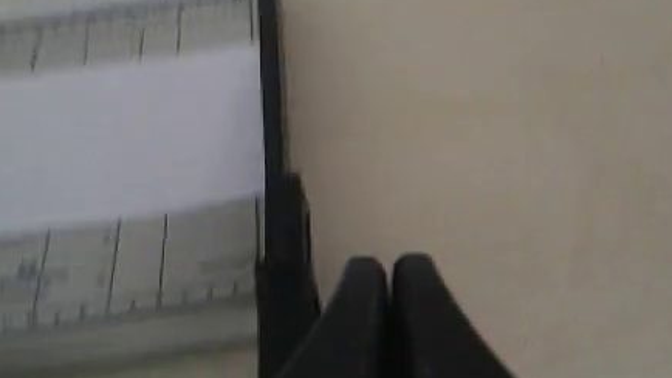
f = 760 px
Prompt: How far is the white paper near [25, 154] from the end of the gripper fingers in cm? Just the number.
Response: 31.3

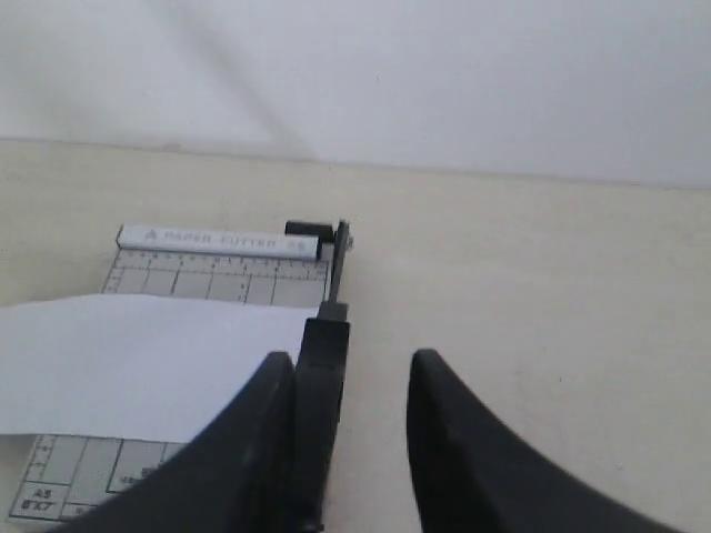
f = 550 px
Prompt: How far is the paper near [102, 365] from the end of the gripper fingers in cm? Just the number.
Response: 32.0

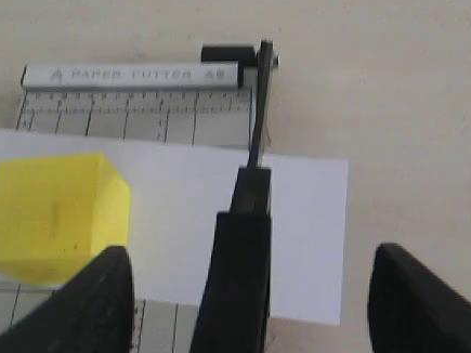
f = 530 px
Prompt: How far is the paper near [182, 184] from the end of the gripper fingers in cm? Just the number.
Response: 24.2

